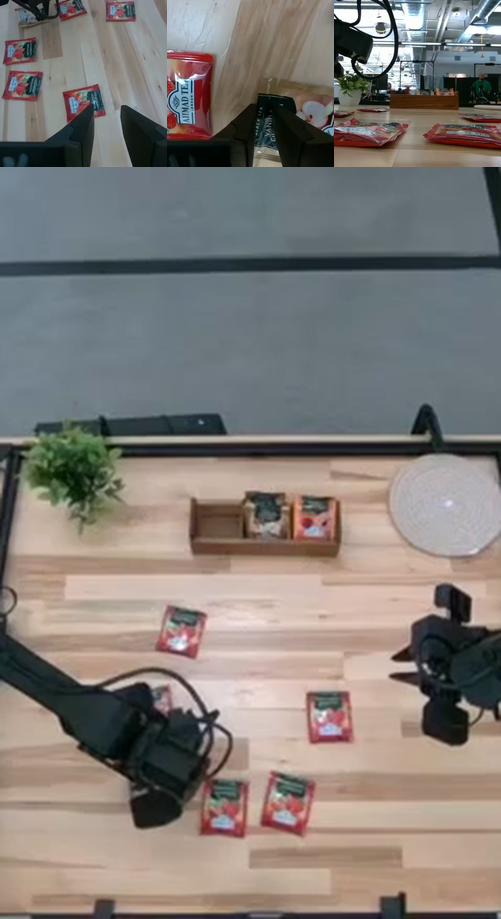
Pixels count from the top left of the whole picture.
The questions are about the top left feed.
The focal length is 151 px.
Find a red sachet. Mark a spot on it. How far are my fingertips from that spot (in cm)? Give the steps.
Where the fingertips would meet: pixel (108, 110), depth: about 10.9 cm
Red sachet: pixel (83, 103), depth: about 29.9 cm
Ahead = object depth - fingertip depth = 29.9 - 10.9 = 19.0 cm
Right of the fingertips: about -3.1 cm
Down from the fingertips: about 1.8 cm
Total distance = sqrt(ahead^2 + right^2 + down^2) = sqrt(19.0^2 + (-3.1)^2 + 1.8^2) = 19.3 cm
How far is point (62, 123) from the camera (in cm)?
28.8
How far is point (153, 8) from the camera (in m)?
0.397
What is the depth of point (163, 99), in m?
0.301
